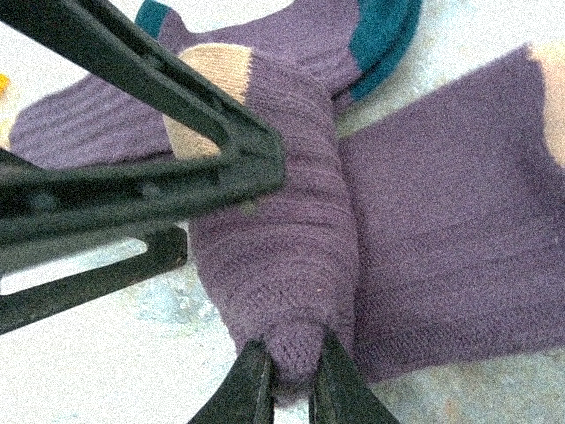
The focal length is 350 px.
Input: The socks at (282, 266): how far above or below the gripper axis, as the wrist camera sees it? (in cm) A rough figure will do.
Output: Up: 2 cm
